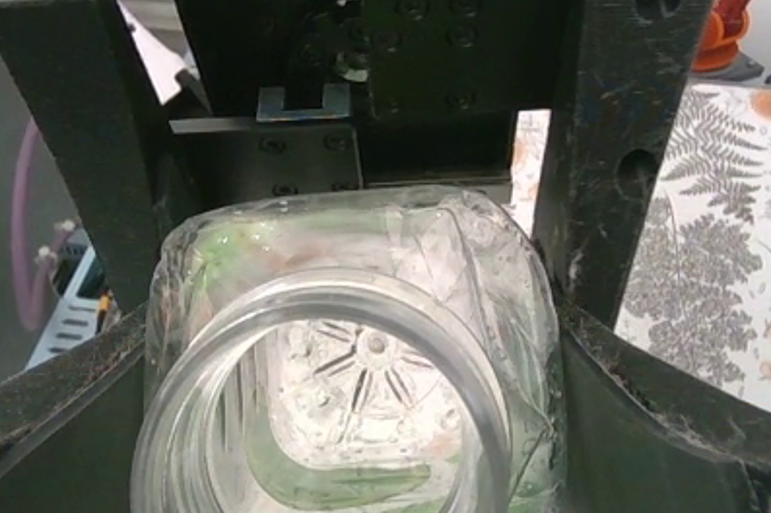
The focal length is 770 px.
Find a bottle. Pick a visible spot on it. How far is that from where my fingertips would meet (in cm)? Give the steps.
Where the fingertips would meet: at (363, 295), depth ~ 14.9 cm
Bottle: at (344, 477), depth ~ 10.6 cm
Forward = object depth - fingertip depth = 10.6 - 14.9 = -4.3 cm
Right of the fingertips ~ -0.2 cm
Down from the fingertips ~ 2.0 cm
Straight-line distance = sqrt(forward**2 + right**2 + down**2) = sqrt((-4.3)**2 + (-0.2)**2 + 2.0**2) = 4.7 cm
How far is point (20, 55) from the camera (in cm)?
12.9
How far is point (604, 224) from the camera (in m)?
0.145
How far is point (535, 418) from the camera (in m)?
0.109
